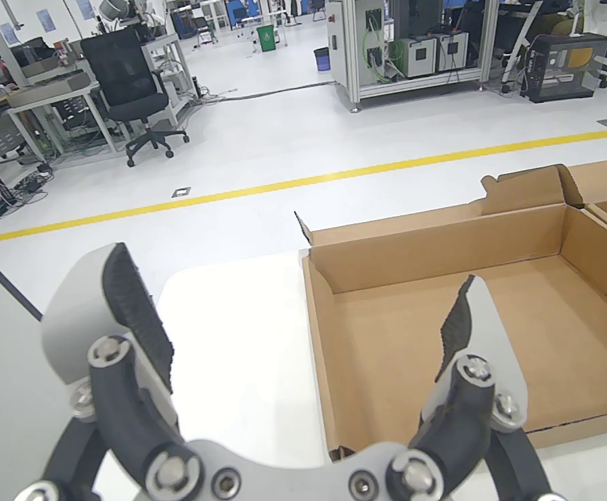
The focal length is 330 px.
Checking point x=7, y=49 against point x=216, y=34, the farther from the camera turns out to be point x=216, y=34.
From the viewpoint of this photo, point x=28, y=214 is 2.49 meters away.
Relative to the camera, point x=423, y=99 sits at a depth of 2.95 meters.
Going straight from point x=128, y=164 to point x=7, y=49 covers 2.08 meters.
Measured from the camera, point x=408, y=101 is 2.95 meters away.
